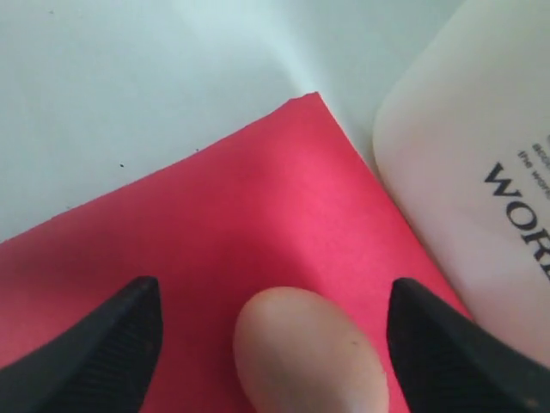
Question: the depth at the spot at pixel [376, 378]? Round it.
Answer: 13 centimetres

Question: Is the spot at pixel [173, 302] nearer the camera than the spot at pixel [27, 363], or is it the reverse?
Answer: the spot at pixel [27, 363]

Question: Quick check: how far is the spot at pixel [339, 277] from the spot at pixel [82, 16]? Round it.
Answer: 16 centimetres

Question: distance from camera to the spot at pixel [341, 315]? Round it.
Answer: 14 centimetres

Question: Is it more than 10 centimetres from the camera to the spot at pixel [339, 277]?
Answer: yep

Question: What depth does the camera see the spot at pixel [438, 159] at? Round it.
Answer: 16 centimetres

